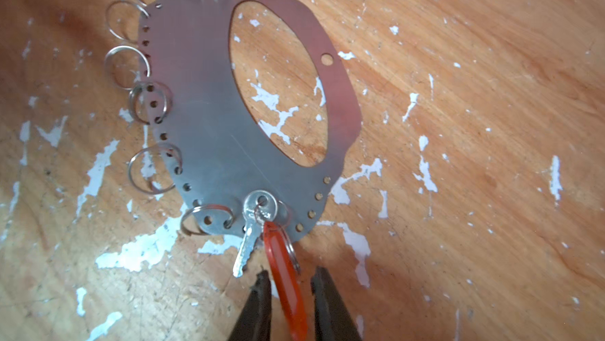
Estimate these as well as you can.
The orange-tagged key at (284,273) lies roughly 0.6 cm from the fingertips.
